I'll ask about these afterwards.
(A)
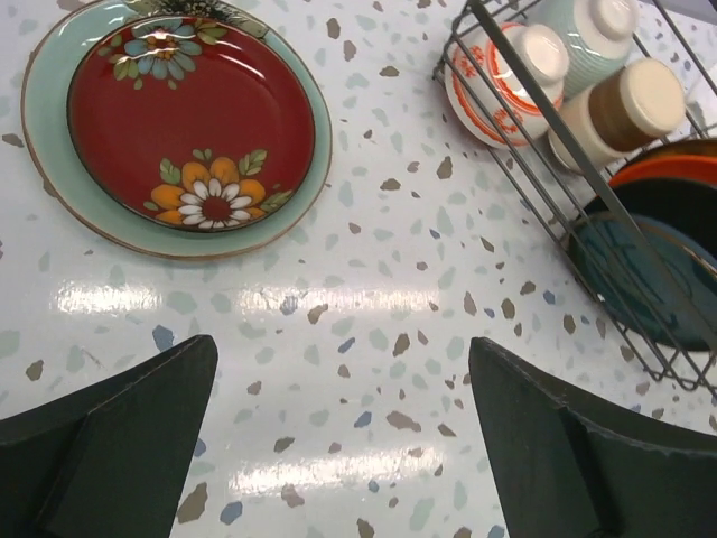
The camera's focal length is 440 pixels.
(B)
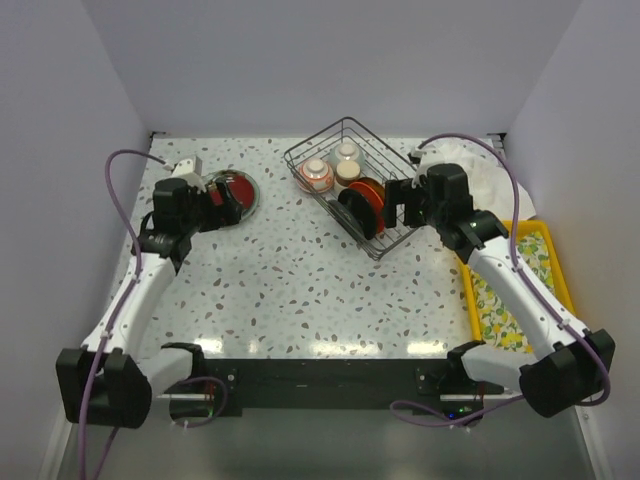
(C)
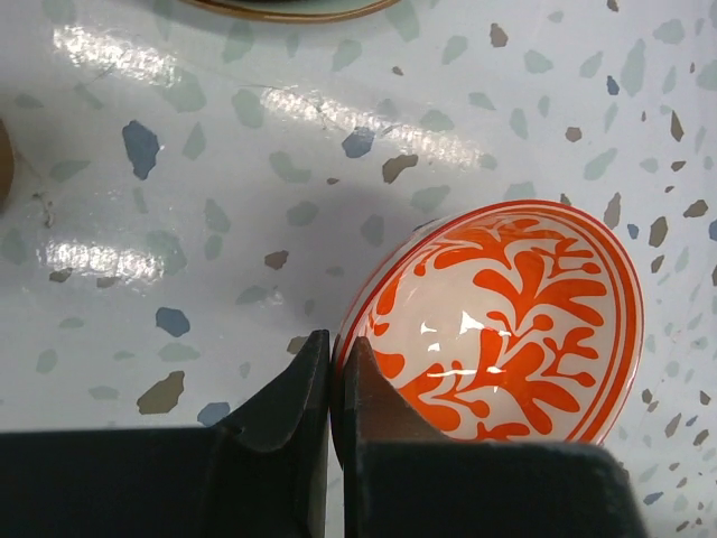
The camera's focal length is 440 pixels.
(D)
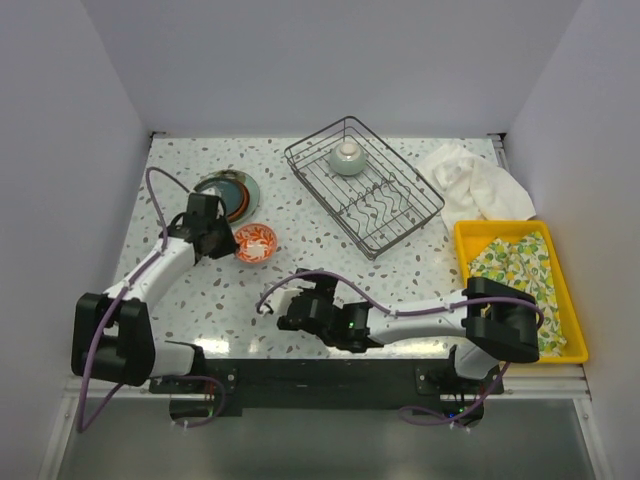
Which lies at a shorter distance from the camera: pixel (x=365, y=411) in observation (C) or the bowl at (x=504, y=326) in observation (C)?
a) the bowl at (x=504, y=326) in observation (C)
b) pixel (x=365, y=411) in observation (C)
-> b) pixel (x=365, y=411) in observation (C)
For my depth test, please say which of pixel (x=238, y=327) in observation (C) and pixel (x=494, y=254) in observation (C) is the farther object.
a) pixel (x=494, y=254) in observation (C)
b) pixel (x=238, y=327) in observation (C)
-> b) pixel (x=238, y=327) in observation (C)
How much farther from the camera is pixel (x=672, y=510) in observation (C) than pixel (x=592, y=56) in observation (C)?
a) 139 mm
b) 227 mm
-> a) 139 mm
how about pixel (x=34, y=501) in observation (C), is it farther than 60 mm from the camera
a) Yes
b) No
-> b) No
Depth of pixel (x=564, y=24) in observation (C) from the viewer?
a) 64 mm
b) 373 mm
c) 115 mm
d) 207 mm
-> d) 207 mm
